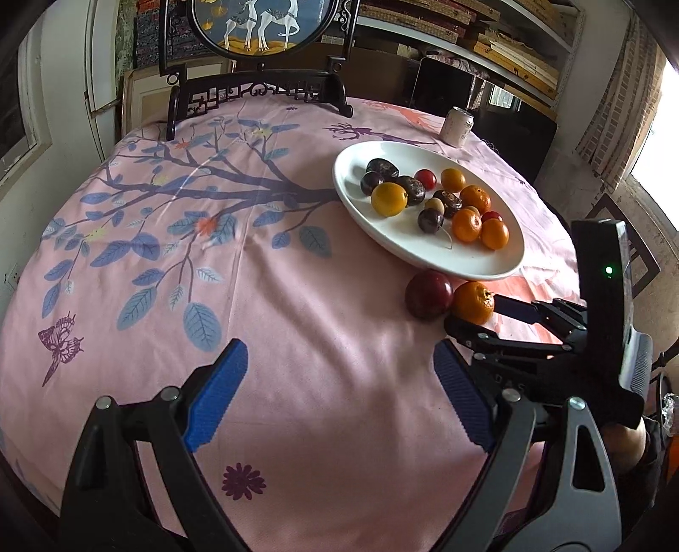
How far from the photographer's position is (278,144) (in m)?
0.352

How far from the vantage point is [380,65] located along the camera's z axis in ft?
3.022

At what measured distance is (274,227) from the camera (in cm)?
24.2

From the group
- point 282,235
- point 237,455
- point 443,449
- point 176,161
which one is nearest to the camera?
point 237,455

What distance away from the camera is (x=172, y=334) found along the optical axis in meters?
0.158

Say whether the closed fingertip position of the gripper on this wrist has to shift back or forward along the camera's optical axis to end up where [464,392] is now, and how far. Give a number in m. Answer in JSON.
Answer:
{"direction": "back", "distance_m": 0.051}

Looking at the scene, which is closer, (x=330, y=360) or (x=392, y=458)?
(x=392, y=458)

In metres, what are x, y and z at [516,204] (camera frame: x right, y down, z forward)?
(0.325, -0.118, 0.389)

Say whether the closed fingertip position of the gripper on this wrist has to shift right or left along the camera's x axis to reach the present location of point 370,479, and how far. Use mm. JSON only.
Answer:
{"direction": "right", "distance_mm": 20}

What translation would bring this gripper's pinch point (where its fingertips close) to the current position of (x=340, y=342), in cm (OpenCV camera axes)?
(0.1, 1.8, 5.3)

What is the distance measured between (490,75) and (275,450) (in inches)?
68.94

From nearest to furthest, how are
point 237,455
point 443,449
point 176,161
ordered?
point 237,455, point 443,449, point 176,161

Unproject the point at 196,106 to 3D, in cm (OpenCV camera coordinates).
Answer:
(-28.7, -32.6, 38.9)

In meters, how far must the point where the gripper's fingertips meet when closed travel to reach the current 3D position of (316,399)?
0.057

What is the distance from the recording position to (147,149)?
0.318 metres

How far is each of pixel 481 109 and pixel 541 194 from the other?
2.318 ft

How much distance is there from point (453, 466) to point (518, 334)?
0.499ft

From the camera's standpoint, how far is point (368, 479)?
121 mm

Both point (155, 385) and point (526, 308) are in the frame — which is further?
point (526, 308)

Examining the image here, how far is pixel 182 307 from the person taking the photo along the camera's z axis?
0.173 metres

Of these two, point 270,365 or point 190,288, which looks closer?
point 270,365

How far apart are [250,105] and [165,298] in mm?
471

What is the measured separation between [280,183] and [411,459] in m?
0.298

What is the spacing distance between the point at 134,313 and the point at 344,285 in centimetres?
17.9

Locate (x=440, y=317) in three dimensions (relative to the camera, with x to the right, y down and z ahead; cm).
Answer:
(8.7, 4.2, 21.1)

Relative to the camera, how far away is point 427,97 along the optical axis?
3.254ft

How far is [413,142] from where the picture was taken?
1.476 ft
